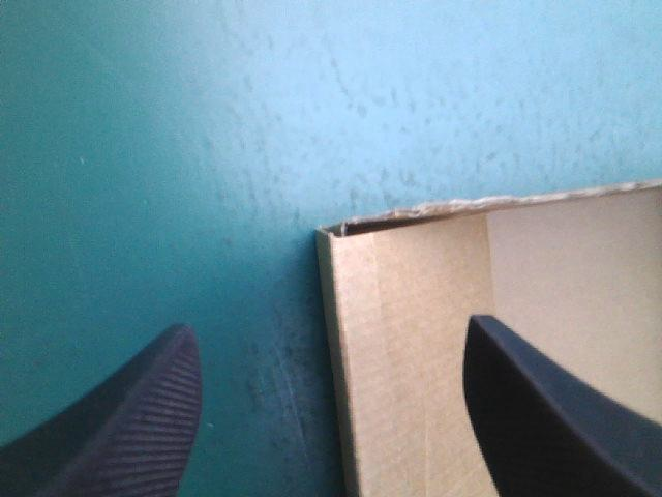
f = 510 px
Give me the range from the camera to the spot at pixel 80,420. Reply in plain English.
I'd estimate 8 centimetres.

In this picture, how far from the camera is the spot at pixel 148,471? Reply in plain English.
The camera is 9 centimetres from the spot at pixel 148,471.

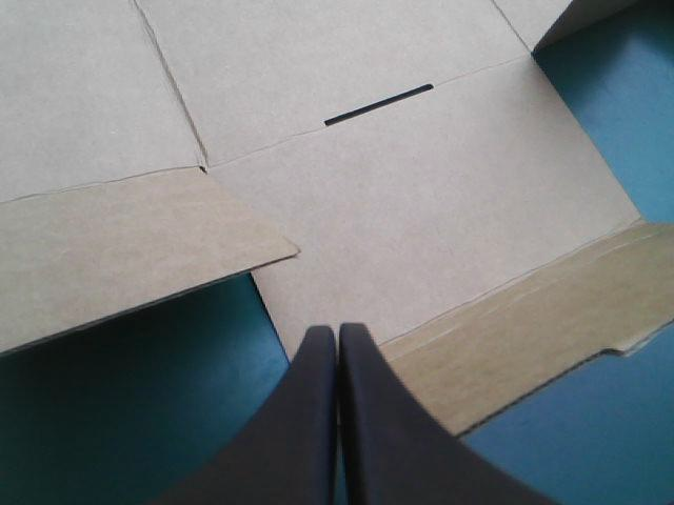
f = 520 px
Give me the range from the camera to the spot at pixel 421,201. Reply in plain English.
I'd estimate 23 centimetres.

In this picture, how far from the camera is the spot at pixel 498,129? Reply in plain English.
The camera is 25 centimetres from the spot at pixel 498,129.

